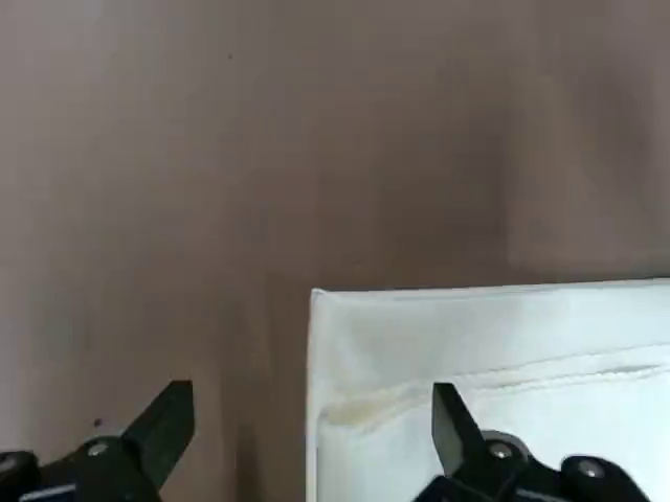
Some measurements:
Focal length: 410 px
In this image, is the cloth @ column 557, row 366 less than 3 inches from the tips of the fingers?
No
